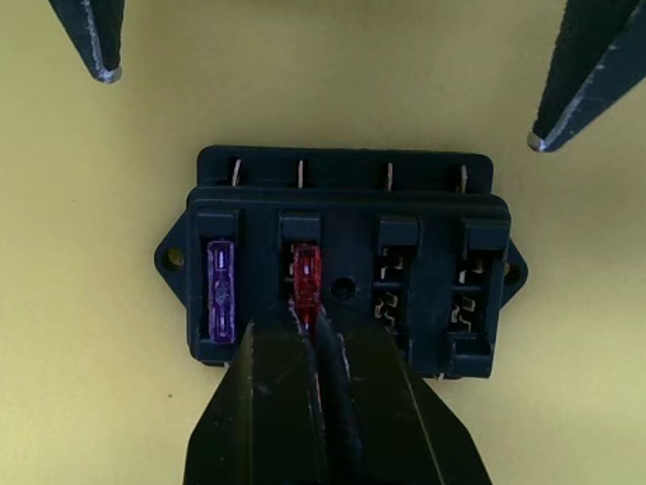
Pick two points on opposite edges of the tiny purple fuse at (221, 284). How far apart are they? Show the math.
Actual size ≈ 2.0 cm
Edge pixels: (221, 240), (221, 342)
Size in pixels = 342 − 240 = 102 px
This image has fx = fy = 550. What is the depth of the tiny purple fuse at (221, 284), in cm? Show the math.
Depth = focal length × actual size / size in pixels = 550 × 2.0 / 102 = 10.8 cm
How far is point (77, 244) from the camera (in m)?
0.125
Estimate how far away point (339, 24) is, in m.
0.118
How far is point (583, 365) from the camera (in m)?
0.126
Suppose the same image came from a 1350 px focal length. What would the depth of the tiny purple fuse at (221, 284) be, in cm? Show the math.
Depth = focal length × actual size / size in pixels = 1350 × 2.0 / 102 = 26.5 cm
